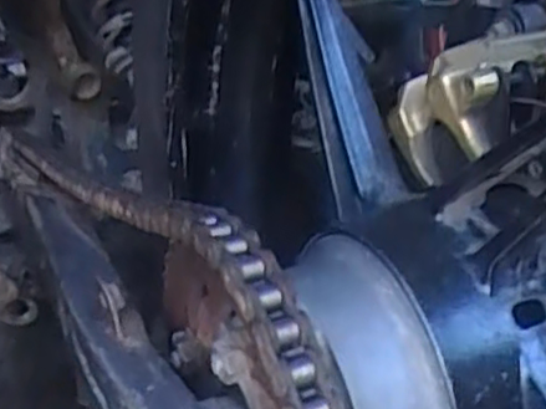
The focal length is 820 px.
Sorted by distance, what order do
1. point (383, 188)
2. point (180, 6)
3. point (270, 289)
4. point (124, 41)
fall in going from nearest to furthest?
point (270, 289) < point (383, 188) < point (180, 6) < point (124, 41)

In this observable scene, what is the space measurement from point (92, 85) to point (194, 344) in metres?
0.393

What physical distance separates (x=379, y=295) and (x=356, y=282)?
1.2cm

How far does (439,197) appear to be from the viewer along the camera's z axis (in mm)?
316

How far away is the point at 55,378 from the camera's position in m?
1.100

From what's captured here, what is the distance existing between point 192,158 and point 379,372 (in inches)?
9.98

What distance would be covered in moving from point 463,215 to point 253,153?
0.224 metres

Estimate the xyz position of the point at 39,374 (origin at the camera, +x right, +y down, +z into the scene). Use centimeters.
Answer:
(-30.1, 22.1, 110.4)

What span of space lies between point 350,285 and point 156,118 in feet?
0.770

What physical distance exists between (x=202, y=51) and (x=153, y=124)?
7.0cm

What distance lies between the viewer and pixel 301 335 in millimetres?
251

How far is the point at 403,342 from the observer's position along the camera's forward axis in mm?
289

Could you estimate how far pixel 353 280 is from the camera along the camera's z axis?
309mm

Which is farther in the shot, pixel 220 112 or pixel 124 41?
pixel 124 41

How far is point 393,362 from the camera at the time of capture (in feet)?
0.944

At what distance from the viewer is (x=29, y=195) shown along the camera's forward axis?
1.857ft

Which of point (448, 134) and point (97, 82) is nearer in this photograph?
point (448, 134)

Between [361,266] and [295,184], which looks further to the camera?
[295,184]

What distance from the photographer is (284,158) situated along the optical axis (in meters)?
0.525

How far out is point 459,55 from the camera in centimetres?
36.4

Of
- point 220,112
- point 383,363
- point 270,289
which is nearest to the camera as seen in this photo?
point 270,289

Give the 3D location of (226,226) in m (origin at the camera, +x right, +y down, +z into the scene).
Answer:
(-0.016, 0.008, 0.289)

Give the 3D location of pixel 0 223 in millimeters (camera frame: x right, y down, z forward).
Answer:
(-254, 17, 800)
